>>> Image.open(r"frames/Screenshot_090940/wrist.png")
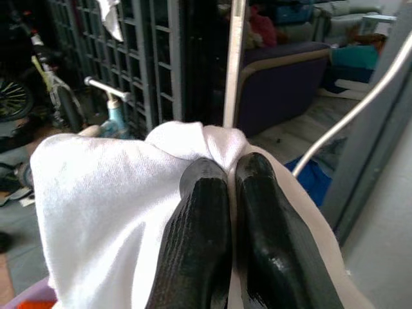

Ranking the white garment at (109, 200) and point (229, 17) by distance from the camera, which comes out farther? Point (229, 17).
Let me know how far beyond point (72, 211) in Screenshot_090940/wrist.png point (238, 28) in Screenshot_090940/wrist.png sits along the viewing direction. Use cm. Approx. 72.2 centimeters.
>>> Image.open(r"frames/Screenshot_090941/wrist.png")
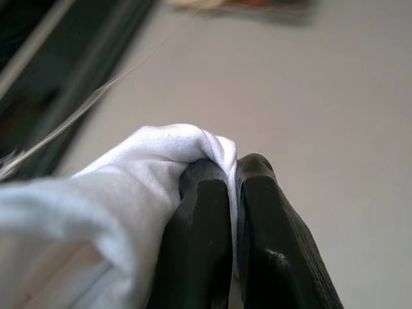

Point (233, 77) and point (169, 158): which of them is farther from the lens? Point (233, 77).
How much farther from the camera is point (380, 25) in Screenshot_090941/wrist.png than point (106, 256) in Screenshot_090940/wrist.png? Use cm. 71.8 centimeters.
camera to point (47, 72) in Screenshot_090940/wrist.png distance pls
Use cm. Approx. 134.9 centimeters.
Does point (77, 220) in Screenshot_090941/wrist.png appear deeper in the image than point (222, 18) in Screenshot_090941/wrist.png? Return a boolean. False
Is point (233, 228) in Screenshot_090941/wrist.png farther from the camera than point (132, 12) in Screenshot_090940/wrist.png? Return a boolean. False
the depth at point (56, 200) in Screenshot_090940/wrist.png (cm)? Approx. 10.0 centimeters.
